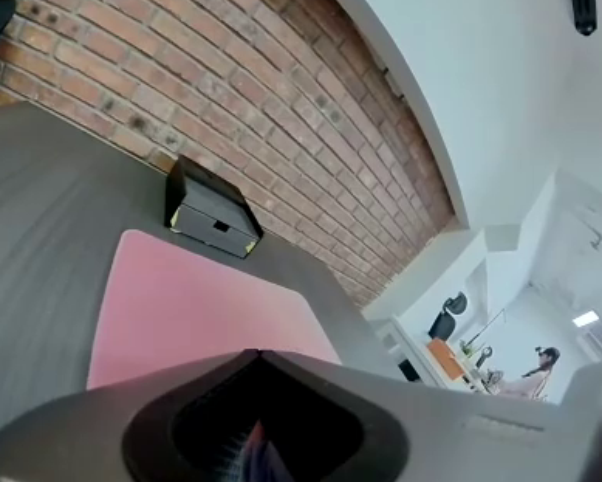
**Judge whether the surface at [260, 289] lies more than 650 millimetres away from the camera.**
No.

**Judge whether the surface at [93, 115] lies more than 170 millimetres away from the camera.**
Yes.

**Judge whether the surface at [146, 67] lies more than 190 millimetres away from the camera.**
Yes.

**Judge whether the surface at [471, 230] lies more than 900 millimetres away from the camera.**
Yes.

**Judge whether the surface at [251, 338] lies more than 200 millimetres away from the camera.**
Yes.

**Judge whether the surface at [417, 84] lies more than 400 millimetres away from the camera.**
Yes.

